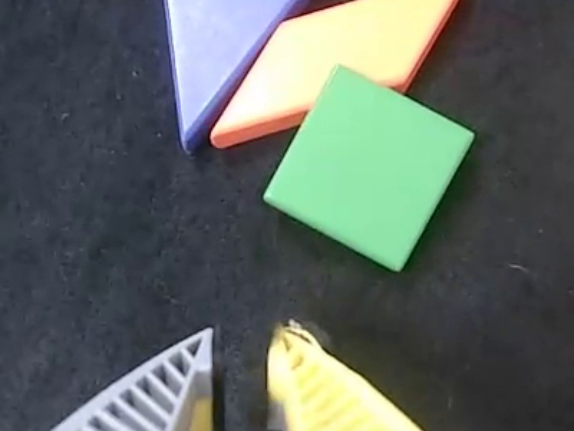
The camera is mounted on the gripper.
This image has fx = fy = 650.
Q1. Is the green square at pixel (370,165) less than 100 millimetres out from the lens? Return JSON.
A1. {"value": false}

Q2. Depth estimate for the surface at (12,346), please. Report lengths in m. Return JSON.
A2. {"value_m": 0.15}

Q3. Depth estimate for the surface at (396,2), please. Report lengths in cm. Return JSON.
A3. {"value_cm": 16}

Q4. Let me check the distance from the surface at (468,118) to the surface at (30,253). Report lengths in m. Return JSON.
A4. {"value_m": 0.11}

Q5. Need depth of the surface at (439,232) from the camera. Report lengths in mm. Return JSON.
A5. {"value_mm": 154}

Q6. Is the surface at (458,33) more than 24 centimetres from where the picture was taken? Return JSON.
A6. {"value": false}

